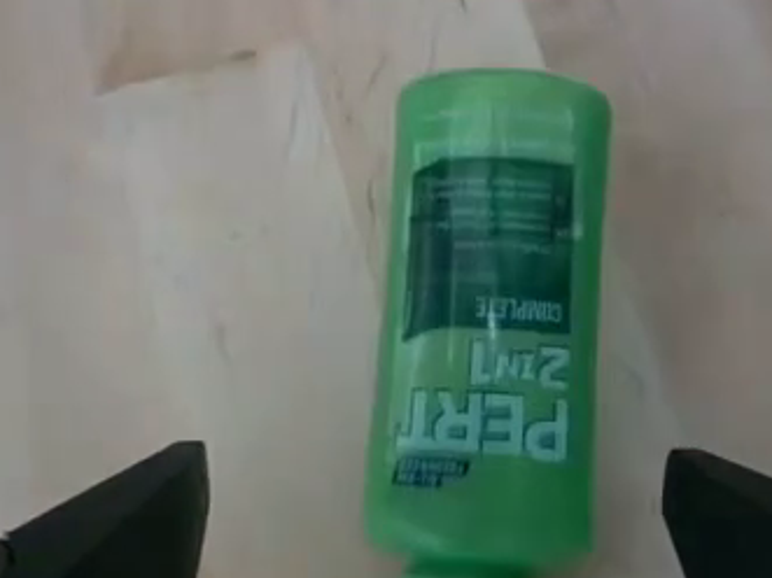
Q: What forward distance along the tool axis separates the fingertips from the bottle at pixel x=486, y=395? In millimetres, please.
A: Approx. 6mm.
